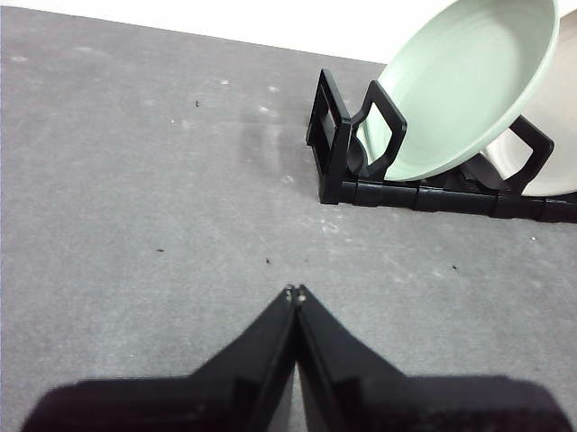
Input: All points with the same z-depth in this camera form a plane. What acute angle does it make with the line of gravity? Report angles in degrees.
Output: 37°.
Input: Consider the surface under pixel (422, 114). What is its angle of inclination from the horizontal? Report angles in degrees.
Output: 54°.
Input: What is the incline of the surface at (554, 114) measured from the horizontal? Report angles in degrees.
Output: 65°.
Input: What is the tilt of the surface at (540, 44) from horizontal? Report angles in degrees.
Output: 82°.
